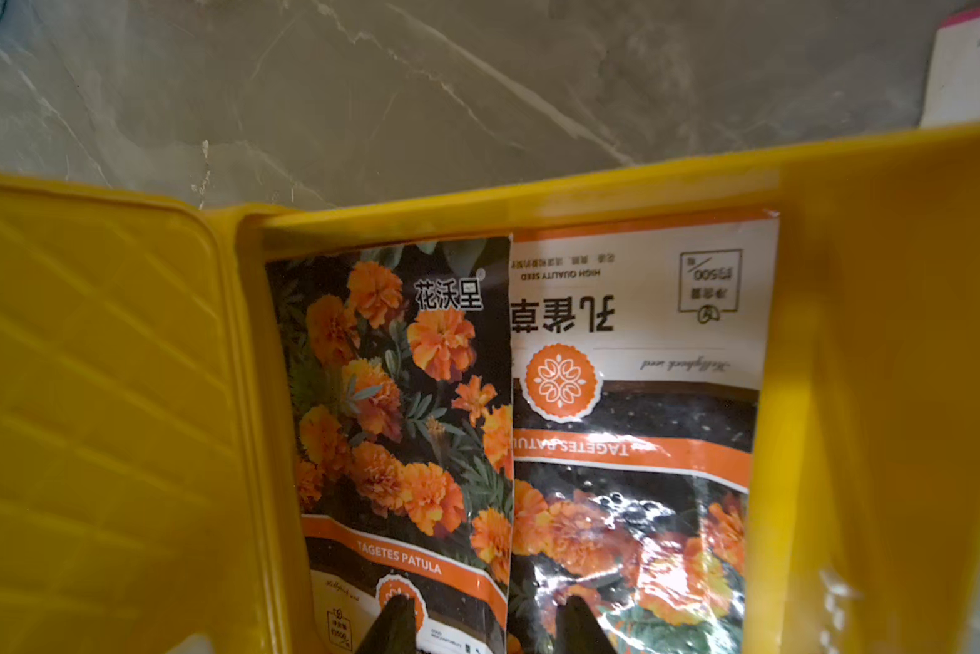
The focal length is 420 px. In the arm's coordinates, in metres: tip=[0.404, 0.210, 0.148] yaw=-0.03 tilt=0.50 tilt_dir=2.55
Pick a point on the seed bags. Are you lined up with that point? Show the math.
Seed bags: at (404, 423)
Spot straight below the gripper: (547, 502)
Error right in the image ≈ -0.051 m
Error up in the image ≈ 0.023 m
Image right, in the arm's axes = (cos(yaw), sin(yaw)) = (cos(-0.03), sin(-0.03)) = (1.000, -0.030)
Image up, in the arm's axes = (-sin(yaw), cos(yaw)) = (0.030, 1.000)
Move = error right · image right + error up · image up = -0.051 · (1.000, -0.030) + 0.023 · (0.030, 1.000) = (-0.050, 0.025) m
Goal = tip + move = (0.404, 0.210) + (-0.050, 0.025) = (0.354, 0.235) m
Length of the move = √((-0.050)² + 0.025²) = 0.056 m
Lined up (within 0.02 m)? 0.056 ≥ 0.02, so no
